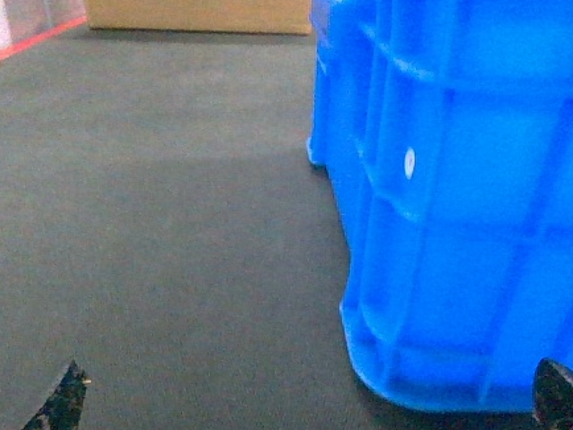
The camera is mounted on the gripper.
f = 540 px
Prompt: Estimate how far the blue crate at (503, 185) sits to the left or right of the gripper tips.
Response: Right: 6.9 cm

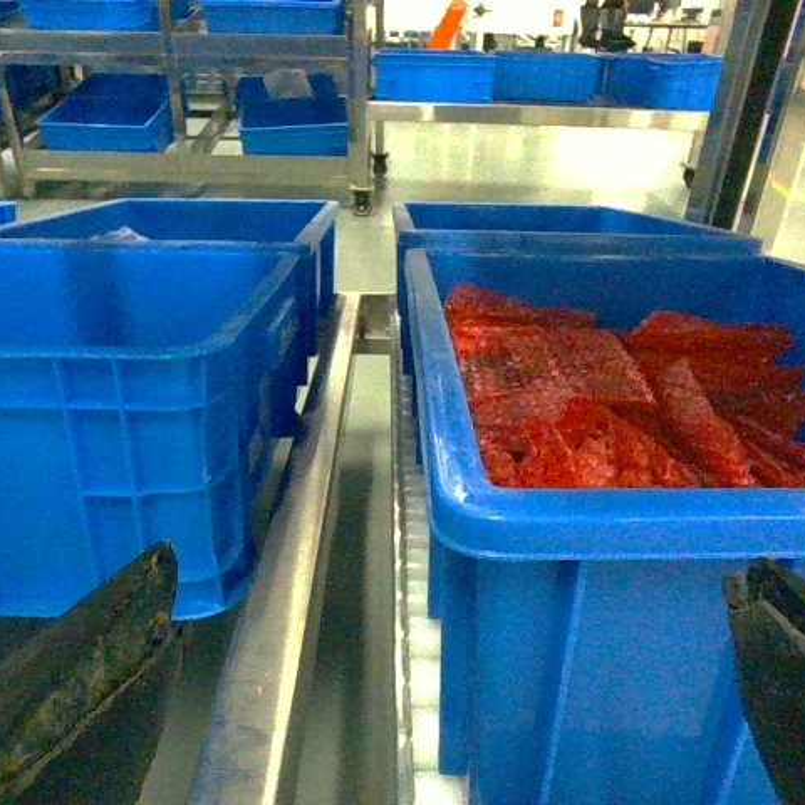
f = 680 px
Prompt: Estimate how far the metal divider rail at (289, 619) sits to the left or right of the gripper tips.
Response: Left: 6.3 cm

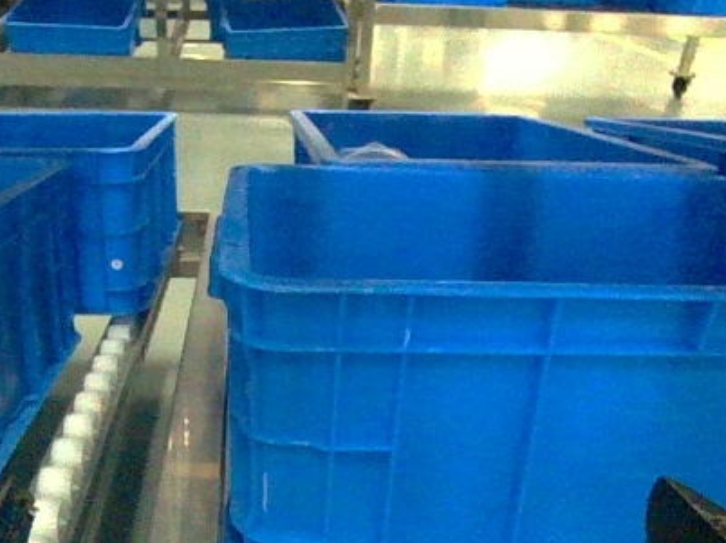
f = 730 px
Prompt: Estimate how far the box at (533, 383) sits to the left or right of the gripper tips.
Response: Right: 10.1 cm

